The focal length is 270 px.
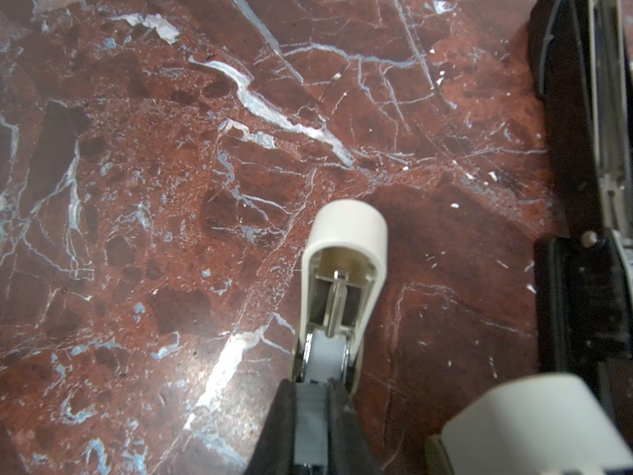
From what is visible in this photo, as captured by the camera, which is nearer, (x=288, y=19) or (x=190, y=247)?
(x=190, y=247)

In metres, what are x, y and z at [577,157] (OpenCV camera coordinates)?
(0.116, -0.033, 0.123)

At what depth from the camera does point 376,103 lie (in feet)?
0.51

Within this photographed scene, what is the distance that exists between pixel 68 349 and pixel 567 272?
23.7cm

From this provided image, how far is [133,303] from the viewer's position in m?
0.14

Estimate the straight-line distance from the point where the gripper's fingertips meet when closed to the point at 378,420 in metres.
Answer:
0.05

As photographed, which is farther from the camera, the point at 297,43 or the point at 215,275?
the point at 297,43

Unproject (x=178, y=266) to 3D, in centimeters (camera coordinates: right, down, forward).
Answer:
(-7.3, 1.4, 13.8)

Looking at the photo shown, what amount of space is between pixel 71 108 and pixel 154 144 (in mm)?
67

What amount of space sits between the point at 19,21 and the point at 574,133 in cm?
35.4

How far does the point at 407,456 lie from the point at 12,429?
0.19 metres

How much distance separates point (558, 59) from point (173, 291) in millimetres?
223

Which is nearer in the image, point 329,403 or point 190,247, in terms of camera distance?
point 329,403

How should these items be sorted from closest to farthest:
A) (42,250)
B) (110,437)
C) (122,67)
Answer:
(110,437)
(42,250)
(122,67)

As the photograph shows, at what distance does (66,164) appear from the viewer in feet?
0.52

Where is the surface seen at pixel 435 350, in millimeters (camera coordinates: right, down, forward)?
(54, 48, 123)

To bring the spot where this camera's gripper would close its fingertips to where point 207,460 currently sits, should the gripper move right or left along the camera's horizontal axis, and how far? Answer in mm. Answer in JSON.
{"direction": "left", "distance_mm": 44}

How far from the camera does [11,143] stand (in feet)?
0.54

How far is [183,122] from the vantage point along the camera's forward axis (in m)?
0.16

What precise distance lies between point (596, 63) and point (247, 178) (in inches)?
6.74

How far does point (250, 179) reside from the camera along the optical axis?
14.8 cm

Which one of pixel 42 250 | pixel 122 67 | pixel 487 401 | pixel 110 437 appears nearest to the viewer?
pixel 487 401

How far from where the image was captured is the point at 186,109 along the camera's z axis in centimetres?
16.2

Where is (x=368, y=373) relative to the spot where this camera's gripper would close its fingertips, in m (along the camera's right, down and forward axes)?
(0.028, 0.007, 0.028)

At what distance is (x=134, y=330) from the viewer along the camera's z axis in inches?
5.18

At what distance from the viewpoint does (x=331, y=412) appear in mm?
77

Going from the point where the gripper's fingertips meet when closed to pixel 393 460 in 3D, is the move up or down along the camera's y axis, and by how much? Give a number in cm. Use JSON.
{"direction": "down", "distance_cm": 3.7}
